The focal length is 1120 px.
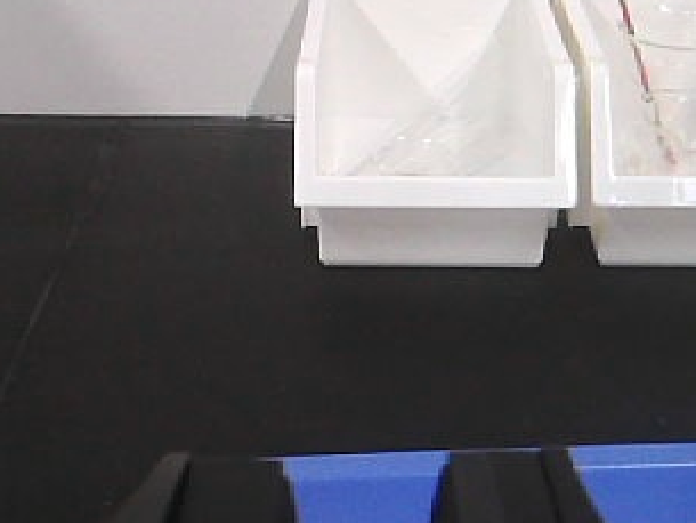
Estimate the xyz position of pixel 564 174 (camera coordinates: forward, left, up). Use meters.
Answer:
(0.604, -0.117, 0.046)

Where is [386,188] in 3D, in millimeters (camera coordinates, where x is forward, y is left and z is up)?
(598, -21, 39)

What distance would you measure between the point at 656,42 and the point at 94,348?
0.44m

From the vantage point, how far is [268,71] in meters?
0.81

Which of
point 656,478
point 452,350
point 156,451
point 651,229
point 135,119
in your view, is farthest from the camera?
point 135,119

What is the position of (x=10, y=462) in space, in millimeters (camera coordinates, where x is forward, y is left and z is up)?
(514, 152, -91)

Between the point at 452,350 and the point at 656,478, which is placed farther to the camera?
the point at 452,350

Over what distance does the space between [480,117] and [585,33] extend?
0.14 meters

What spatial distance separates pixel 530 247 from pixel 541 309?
0.04 metres

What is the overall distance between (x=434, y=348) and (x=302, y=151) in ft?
0.42

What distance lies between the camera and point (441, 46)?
0.80 metres

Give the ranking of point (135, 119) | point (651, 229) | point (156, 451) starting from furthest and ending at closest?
point (135, 119) > point (651, 229) > point (156, 451)

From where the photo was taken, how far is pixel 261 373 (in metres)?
0.57

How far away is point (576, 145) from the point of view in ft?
2.04

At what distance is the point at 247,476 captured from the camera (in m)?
0.11

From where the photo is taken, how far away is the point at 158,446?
521 mm

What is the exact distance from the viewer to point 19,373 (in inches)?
22.38

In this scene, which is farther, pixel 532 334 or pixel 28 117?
pixel 28 117

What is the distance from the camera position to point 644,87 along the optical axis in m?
0.74

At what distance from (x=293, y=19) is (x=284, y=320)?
0.27 m

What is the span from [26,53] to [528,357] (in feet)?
1.43

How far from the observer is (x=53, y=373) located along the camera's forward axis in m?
0.57

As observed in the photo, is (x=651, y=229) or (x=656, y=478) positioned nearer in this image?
(x=656, y=478)
